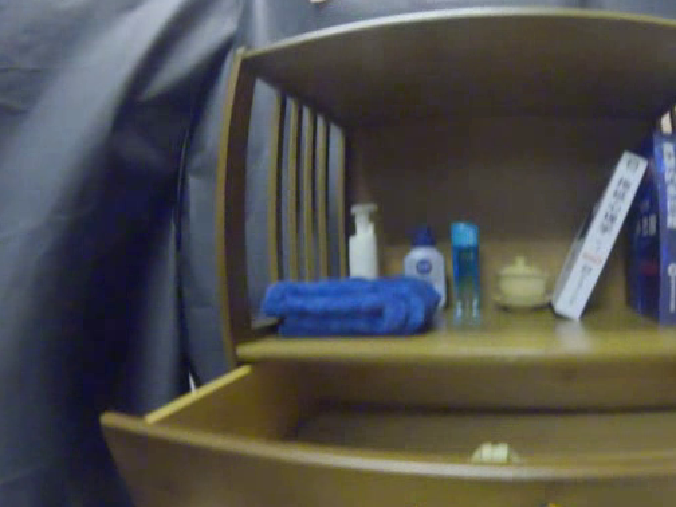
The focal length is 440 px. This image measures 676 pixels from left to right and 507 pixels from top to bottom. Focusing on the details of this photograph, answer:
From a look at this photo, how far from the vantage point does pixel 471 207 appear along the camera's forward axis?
0.696 metres

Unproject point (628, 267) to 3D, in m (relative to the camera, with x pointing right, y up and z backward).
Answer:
(0.423, -0.007, -0.549)

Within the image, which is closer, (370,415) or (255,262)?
(370,415)

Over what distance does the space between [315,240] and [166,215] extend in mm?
415

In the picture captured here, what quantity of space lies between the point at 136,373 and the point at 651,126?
3.517 ft

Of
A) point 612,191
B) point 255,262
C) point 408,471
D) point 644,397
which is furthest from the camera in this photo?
point 255,262

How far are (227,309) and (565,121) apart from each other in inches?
23.84

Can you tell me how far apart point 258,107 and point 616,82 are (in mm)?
696

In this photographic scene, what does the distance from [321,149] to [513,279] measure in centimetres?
37.1

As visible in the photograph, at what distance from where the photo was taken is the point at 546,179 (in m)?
0.649

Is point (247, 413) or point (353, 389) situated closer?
point (247, 413)

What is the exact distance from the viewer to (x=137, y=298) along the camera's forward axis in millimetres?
827

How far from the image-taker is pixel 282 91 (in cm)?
58.3

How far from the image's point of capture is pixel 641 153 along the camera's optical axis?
0.457m

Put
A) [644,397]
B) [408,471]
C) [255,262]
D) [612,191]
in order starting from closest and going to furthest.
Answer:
[408,471] < [644,397] < [612,191] < [255,262]

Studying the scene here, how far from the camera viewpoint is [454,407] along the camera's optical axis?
0.468 metres

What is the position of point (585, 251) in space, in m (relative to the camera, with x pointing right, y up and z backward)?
(0.291, 0.013, -0.468)

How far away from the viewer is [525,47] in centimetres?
43.7

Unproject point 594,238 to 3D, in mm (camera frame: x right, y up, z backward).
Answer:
(301, 33, -463)

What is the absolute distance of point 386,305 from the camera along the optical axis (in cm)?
43.4

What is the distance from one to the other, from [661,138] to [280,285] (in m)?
0.489

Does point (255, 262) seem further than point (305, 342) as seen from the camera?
Yes

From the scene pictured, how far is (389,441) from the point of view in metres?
0.412
